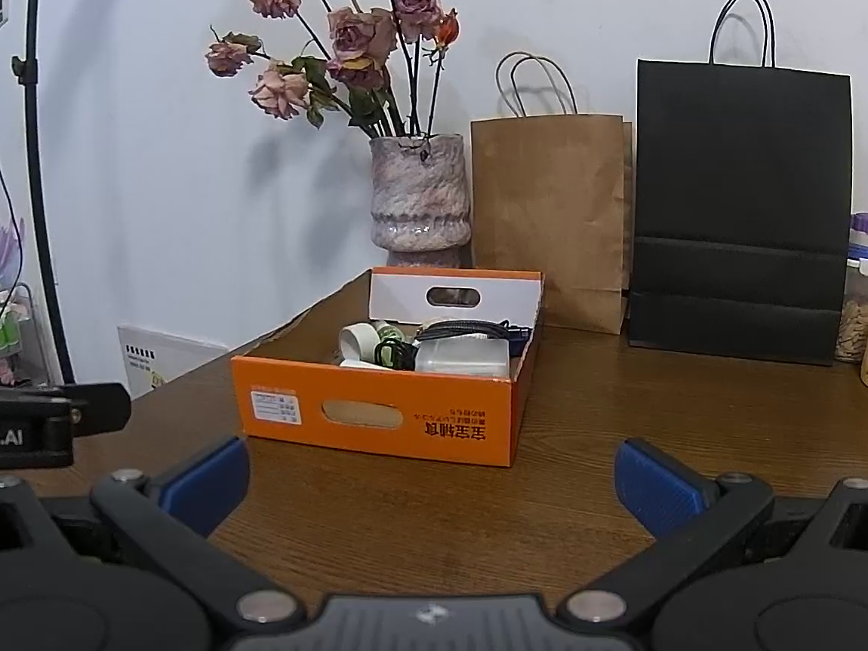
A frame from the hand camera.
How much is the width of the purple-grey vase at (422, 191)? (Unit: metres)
0.127 m.
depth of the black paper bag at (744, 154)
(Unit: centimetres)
53.0 cm.
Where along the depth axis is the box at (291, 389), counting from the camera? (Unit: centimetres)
42.0 cm.
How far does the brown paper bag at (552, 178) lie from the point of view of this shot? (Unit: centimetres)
67.8 cm.
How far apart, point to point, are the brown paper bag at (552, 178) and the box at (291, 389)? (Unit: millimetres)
428 mm.
